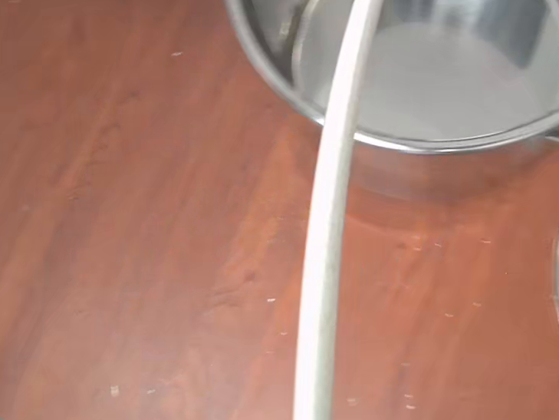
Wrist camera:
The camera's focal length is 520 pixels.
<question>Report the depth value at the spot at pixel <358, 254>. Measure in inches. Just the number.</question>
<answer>17.0</answer>
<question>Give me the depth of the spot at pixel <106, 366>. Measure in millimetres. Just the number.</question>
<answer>472</answer>
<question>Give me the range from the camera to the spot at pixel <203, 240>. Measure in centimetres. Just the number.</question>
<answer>46.8</answer>
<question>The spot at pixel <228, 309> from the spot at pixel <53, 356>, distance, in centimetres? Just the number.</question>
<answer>16.9</answer>
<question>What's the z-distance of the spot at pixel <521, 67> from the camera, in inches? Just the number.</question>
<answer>16.4</answer>
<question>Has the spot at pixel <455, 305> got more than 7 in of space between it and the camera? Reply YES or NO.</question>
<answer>YES</answer>
